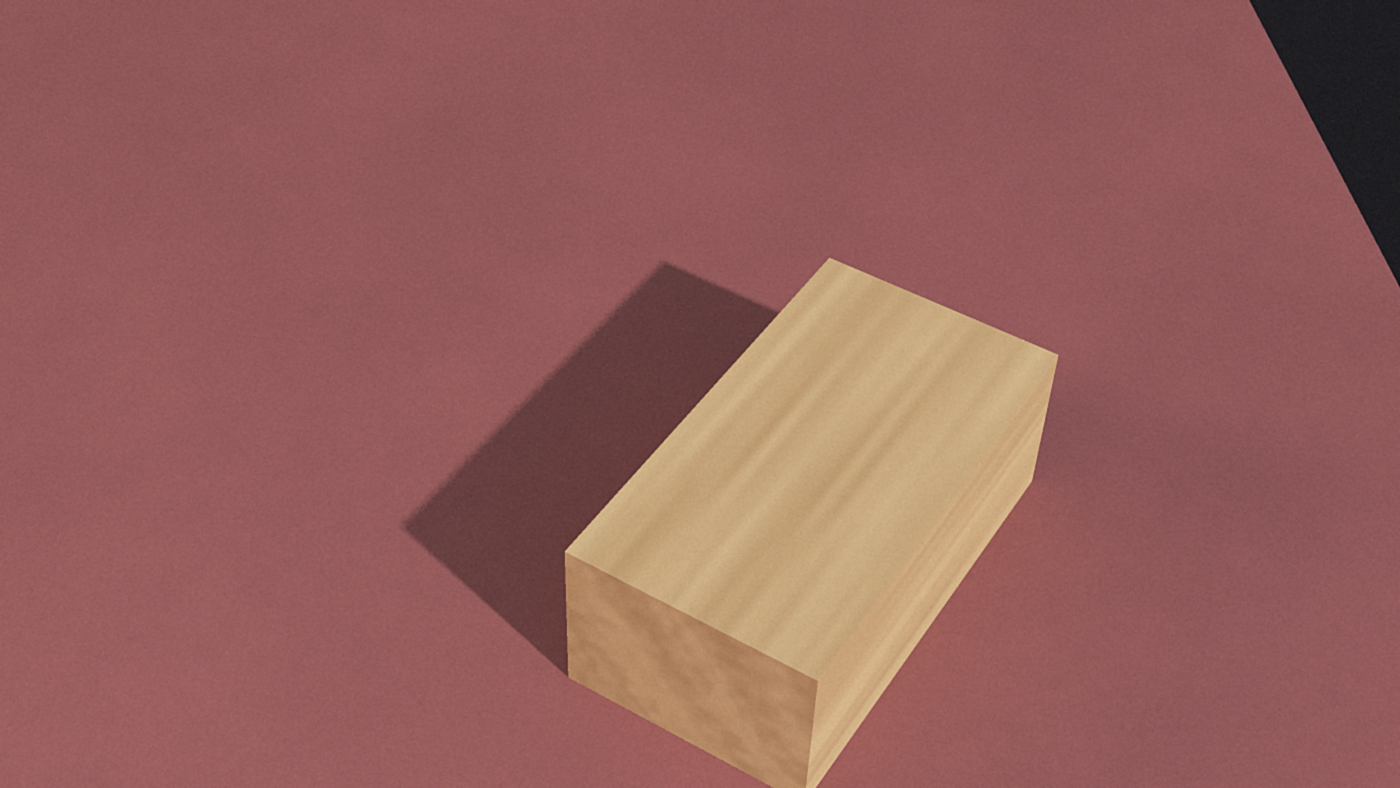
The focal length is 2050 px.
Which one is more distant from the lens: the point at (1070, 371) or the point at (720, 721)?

In terms of distance to the camera, between the point at (1070, 371) and the point at (720, 721) the larger belongs to the point at (1070, 371).

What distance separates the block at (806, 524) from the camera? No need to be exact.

The depth of the block at (806, 524) is 253 millimetres.

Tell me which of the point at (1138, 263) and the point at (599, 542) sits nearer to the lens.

Depth-wise, of the point at (1138, 263) and the point at (599, 542), the nearer is the point at (599, 542).

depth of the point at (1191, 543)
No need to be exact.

The depth at the point at (1191, 543) is 286 millimetres.

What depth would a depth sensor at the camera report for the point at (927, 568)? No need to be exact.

The point at (927, 568) has a depth from the camera of 261 millimetres.

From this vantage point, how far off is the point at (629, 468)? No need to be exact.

In this image, the depth of the point at (629, 468) is roughly 294 millimetres.

